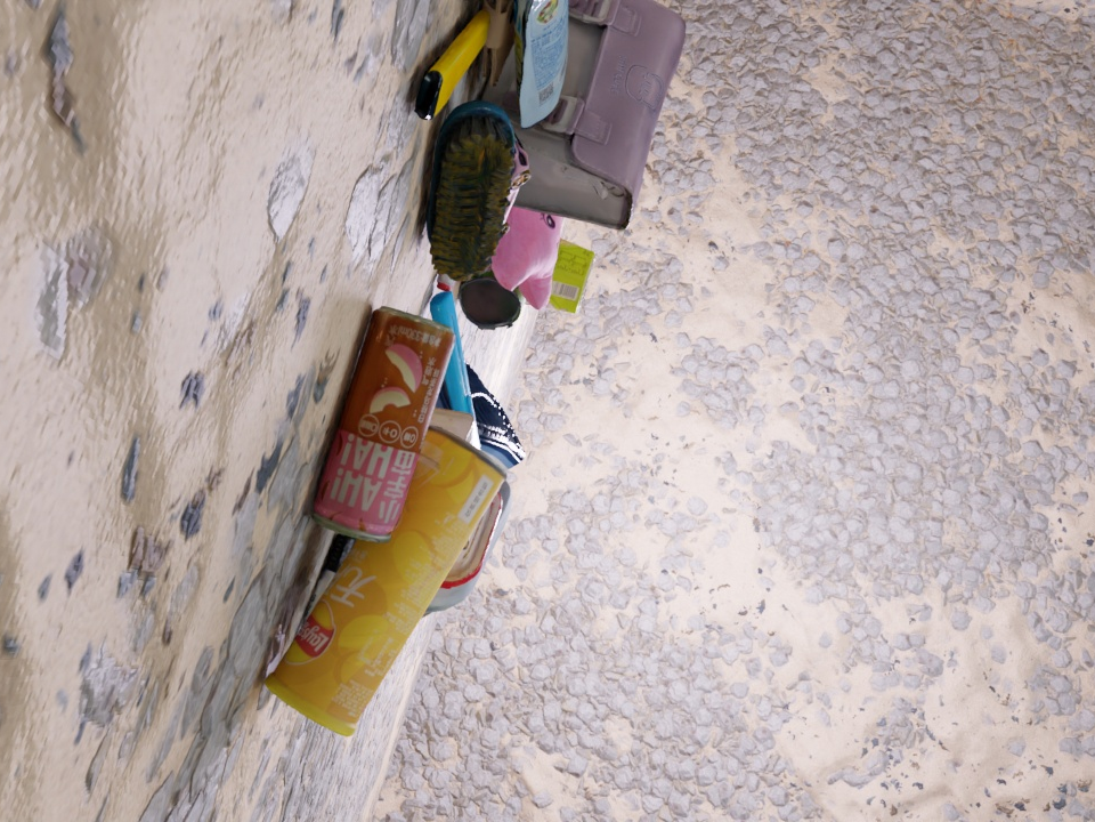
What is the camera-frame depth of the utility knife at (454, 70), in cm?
65.0
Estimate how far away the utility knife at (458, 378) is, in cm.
92.8
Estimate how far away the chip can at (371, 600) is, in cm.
73.2
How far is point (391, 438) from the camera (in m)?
0.657
